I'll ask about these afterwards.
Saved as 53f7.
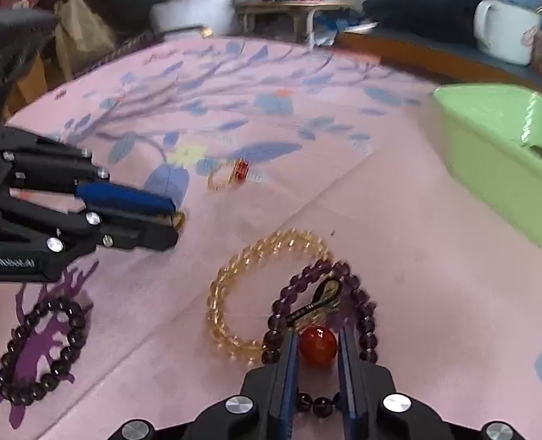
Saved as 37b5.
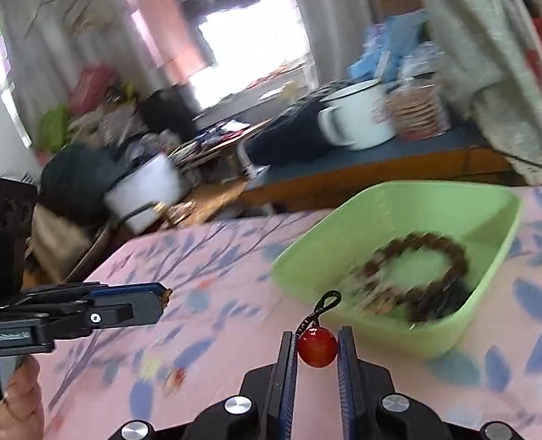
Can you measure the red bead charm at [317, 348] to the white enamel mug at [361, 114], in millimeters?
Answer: 391mm
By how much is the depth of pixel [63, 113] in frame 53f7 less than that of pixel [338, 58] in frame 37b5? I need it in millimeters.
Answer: 1060mm
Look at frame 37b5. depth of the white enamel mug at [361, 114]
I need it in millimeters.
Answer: 437mm
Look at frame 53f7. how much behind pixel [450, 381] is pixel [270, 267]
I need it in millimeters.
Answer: 55mm
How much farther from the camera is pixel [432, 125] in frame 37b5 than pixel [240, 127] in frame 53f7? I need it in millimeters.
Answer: 114mm
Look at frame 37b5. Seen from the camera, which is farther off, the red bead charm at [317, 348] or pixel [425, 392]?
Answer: pixel [425, 392]
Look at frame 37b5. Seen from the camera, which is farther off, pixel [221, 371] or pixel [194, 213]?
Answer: pixel [194, 213]
